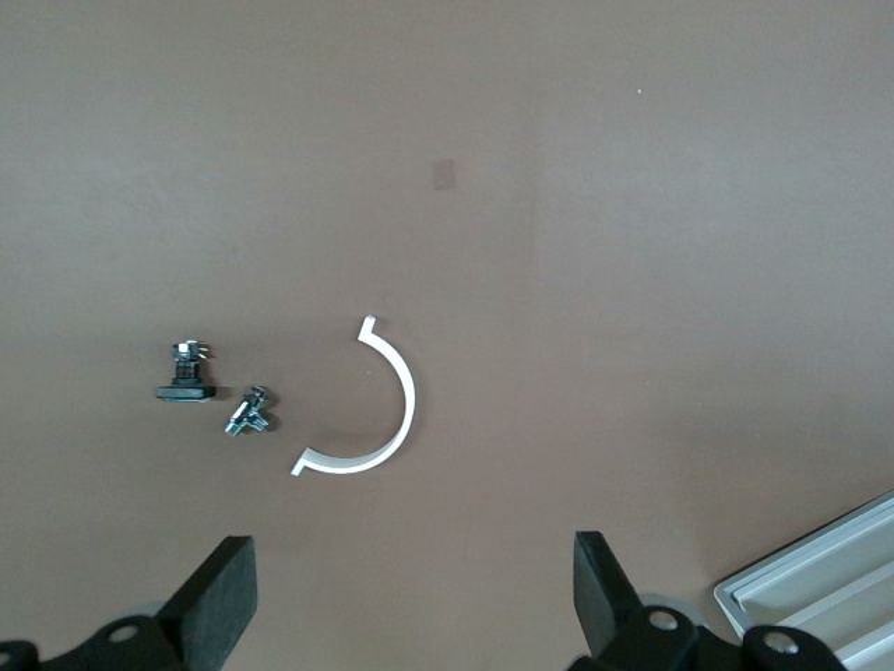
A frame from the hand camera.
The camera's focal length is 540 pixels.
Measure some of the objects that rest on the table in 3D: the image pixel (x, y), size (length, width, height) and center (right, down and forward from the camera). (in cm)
1. silver metal fitting: [247, 414], [5.7, 3.7, 1.5], [-21.1, 8.5, 59.1] cm

